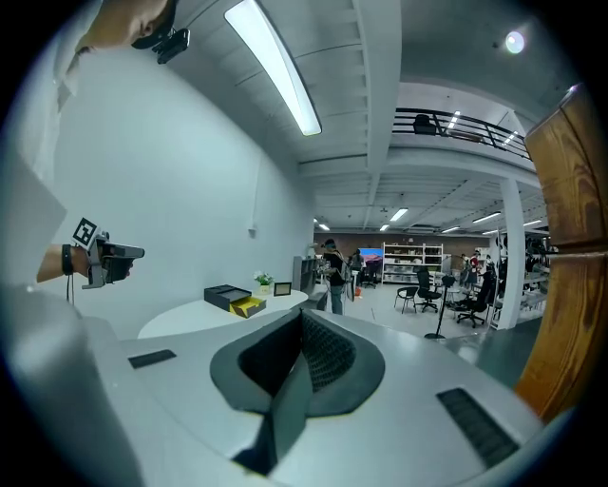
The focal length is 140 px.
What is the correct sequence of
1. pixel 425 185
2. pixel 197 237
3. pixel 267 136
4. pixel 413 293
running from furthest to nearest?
1. pixel 413 293
2. pixel 425 185
3. pixel 267 136
4. pixel 197 237

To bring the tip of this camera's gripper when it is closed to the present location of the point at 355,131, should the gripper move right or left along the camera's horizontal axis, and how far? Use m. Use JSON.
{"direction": "right", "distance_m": 0.640}

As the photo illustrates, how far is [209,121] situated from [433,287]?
646.4 cm

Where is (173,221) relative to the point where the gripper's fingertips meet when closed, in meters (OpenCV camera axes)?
(-0.734, -0.166, 0.541)

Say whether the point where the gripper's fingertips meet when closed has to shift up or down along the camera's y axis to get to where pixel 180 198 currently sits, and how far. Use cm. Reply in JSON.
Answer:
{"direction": "up", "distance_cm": 30.5}

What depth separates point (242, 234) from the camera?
1198 millimetres

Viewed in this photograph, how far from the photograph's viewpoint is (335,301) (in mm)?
2483

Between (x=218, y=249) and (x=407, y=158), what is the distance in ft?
8.040

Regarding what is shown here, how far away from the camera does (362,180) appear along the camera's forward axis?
2601 mm

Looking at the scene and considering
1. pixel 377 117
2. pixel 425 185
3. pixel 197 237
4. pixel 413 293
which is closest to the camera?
pixel 197 237

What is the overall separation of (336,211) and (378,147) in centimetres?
305.2

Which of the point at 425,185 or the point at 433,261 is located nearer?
the point at 425,185

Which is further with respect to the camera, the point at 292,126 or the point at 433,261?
the point at 433,261

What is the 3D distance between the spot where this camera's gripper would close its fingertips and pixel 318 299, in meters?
2.246

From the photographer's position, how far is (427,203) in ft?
10.047

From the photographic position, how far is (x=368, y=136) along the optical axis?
4.508 feet

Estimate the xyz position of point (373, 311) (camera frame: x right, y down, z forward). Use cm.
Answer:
(167.3, 168.1, 302.4)

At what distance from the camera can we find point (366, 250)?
16.248 ft

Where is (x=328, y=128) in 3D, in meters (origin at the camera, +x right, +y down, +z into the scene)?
(0.296, -1.349, 1.459)

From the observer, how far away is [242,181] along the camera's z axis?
1155 mm

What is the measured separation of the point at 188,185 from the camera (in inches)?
28.08

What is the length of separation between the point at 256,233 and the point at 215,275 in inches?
22.32

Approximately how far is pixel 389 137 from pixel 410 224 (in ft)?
14.424

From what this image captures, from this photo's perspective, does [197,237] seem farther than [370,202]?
No

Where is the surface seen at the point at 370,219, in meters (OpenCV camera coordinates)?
(2.203, -0.722, 4.487)

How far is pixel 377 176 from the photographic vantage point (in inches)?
81.32

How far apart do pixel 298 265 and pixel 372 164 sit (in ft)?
5.952
